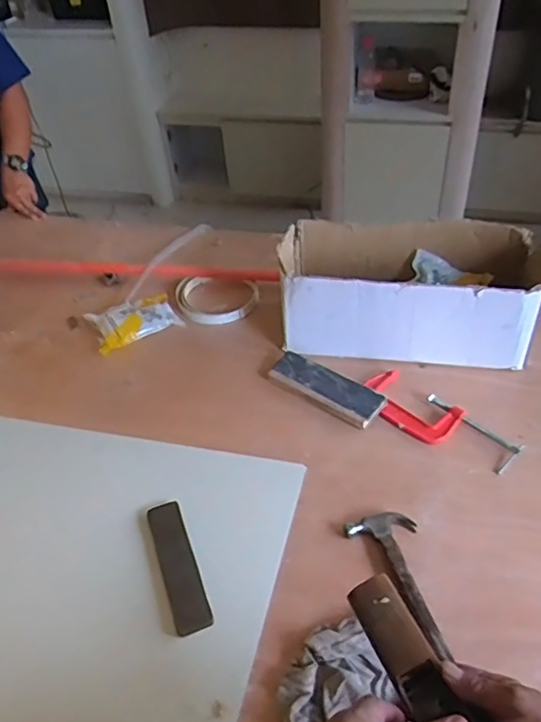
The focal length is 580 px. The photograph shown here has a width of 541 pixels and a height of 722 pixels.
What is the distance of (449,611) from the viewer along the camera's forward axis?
2.411ft

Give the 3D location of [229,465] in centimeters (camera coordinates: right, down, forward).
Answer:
(-6.4, 16.7, 92.1)

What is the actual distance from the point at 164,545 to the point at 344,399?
381 mm

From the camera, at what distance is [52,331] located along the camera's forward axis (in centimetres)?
124.1

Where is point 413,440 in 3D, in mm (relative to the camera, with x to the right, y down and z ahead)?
(235, 131, 942)

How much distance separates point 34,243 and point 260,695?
1255mm

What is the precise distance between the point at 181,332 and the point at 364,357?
38.5cm

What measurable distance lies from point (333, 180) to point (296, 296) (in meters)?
1.58

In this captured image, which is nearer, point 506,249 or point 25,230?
point 506,249

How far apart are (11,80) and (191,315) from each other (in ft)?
3.13

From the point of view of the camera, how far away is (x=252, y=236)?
1495 millimetres

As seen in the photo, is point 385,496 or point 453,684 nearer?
point 453,684

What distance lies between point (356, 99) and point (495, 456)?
5.849 ft

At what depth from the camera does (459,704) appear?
18.36 inches

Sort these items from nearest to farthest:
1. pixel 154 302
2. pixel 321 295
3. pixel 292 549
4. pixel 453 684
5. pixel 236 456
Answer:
pixel 453 684 < pixel 292 549 < pixel 236 456 < pixel 321 295 < pixel 154 302

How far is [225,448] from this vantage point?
974 millimetres

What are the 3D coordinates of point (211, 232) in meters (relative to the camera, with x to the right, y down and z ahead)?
(-0.147, -0.321, 1.477)

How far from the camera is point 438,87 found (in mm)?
2184

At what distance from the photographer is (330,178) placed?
2485 mm

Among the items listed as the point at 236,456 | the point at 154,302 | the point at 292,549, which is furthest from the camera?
the point at 154,302

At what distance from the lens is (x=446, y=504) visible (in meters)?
0.86

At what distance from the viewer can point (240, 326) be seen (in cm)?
121.2

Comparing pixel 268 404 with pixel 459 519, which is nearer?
pixel 459 519
